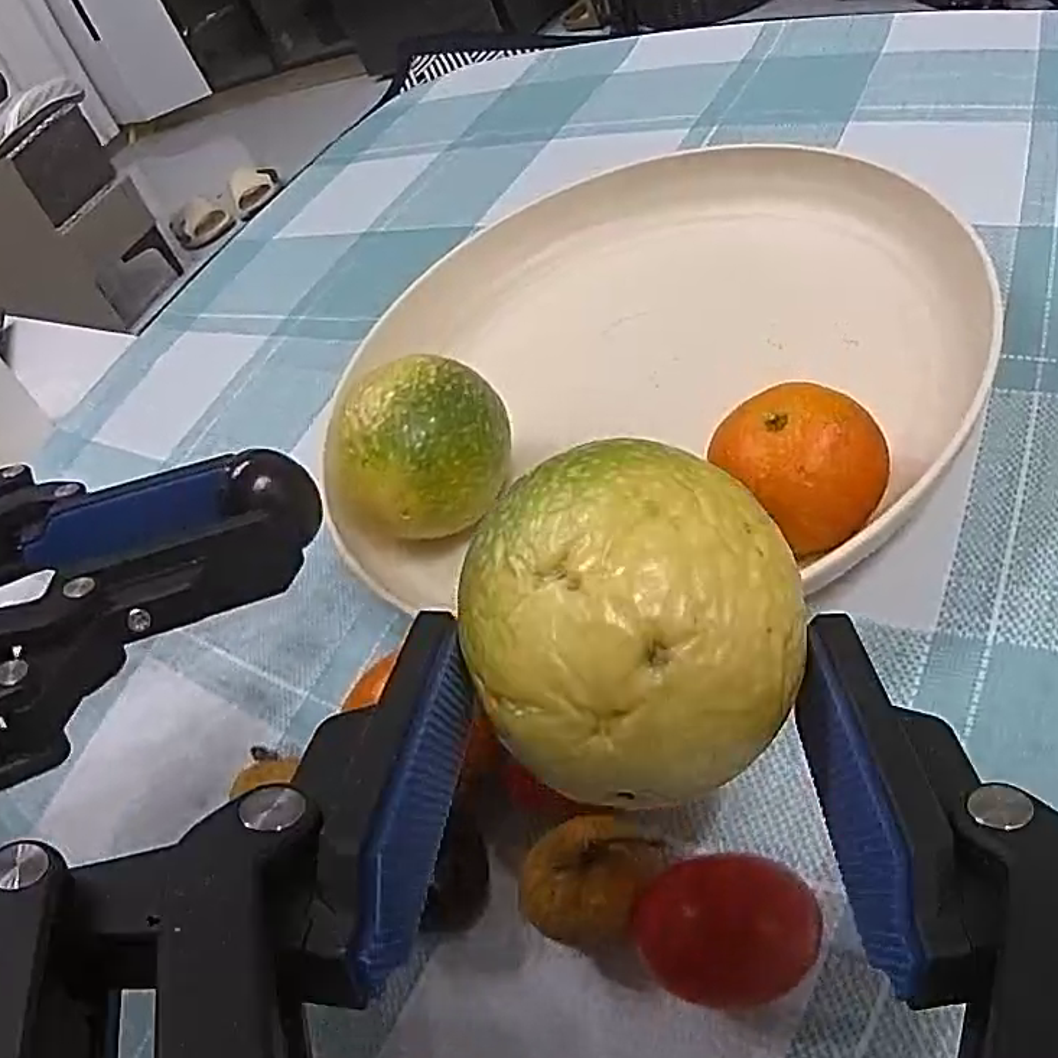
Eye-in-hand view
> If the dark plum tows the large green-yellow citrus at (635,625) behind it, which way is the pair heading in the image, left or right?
Left.
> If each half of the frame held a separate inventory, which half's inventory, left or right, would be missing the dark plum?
Right.
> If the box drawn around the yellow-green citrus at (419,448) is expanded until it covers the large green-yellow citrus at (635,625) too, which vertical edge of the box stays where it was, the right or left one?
Left.
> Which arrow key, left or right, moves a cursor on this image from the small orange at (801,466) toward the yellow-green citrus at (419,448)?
Left.
